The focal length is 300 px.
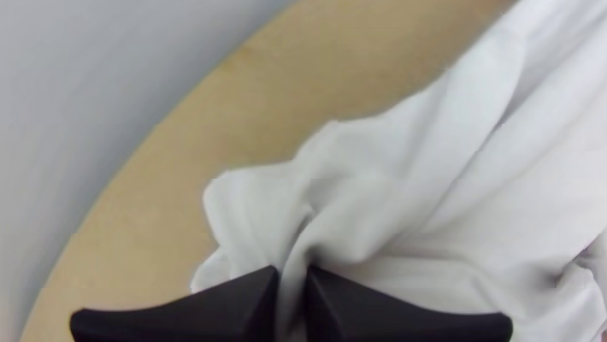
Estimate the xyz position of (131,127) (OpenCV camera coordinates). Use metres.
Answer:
(-0.201, -0.055, 0.303)

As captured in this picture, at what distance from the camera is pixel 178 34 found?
0.291 meters

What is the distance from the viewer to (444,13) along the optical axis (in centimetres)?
29.4

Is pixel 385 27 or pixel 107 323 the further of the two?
pixel 385 27

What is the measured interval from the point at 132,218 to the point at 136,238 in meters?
0.022

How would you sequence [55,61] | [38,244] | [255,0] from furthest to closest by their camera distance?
[255,0], [38,244], [55,61]

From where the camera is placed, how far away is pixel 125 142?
1.002ft

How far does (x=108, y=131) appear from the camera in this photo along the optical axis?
27.9 centimetres

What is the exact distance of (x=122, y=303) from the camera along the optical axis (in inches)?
8.66

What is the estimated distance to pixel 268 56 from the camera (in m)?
0.303

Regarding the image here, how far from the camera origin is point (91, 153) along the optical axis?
0.272 m

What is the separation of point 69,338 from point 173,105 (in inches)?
12.30

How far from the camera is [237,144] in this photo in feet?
0.864

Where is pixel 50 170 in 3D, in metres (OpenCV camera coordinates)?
(-0.275, -0.008, 0.234)

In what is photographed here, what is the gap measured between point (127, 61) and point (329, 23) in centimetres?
22.7

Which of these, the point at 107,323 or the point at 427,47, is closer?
the point at 107,323

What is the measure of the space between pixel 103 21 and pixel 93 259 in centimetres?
24.5

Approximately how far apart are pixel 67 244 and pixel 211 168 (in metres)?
0.215

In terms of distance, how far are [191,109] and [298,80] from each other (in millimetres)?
116

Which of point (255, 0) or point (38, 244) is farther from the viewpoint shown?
point (255, 0)

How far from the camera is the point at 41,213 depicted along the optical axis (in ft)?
0.785

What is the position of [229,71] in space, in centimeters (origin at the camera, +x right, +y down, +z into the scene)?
(-8.0, -11.1, 30.5)

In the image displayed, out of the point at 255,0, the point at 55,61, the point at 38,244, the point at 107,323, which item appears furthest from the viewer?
the point at 255,0
